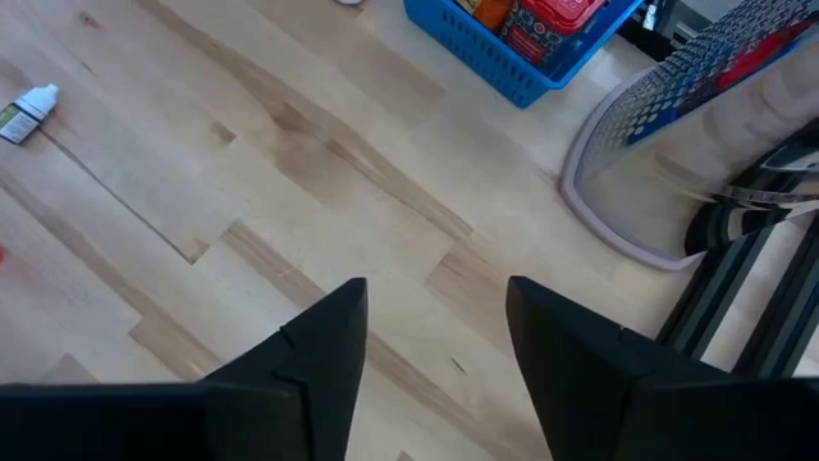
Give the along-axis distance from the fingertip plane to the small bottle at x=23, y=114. 19.3 centimetres
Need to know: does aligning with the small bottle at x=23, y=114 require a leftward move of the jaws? yes
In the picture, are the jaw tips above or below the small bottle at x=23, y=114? below
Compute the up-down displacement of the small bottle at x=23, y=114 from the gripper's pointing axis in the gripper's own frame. up 2.9 centimetres
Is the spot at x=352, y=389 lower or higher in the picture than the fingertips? lower
